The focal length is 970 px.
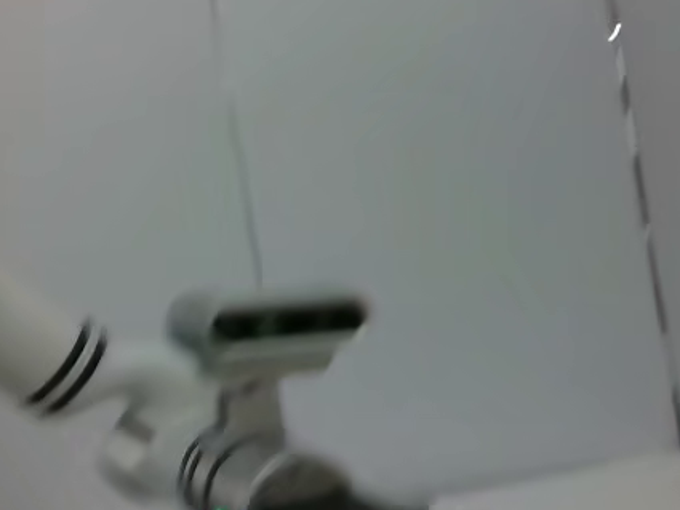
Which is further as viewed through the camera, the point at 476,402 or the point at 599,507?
the point at 476,402

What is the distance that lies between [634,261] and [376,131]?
0.30 m

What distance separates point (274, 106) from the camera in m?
0.90

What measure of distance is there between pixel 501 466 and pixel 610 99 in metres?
0.38

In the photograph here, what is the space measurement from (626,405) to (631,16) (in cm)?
38.8

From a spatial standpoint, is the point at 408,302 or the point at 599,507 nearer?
the point at 599,507

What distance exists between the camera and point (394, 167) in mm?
921

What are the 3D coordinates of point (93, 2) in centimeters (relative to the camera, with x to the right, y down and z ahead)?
(-21.7, -22.3, 85.9)

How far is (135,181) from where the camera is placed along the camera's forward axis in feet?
2.85

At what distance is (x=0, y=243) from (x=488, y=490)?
49.2cm

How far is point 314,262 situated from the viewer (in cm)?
90.7

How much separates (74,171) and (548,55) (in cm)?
46.6

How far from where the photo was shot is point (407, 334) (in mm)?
929

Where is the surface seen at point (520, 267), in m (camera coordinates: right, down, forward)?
(0.178, 0.013, 0.951)

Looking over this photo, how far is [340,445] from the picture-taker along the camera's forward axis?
3.007 ft

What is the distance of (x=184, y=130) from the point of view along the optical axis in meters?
0.88

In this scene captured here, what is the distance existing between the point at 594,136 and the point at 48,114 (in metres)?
0.52

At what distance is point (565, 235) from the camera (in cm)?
96.0

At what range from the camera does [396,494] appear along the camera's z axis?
36.56 inches

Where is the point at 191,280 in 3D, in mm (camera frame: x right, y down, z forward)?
(-135, 23, 881)
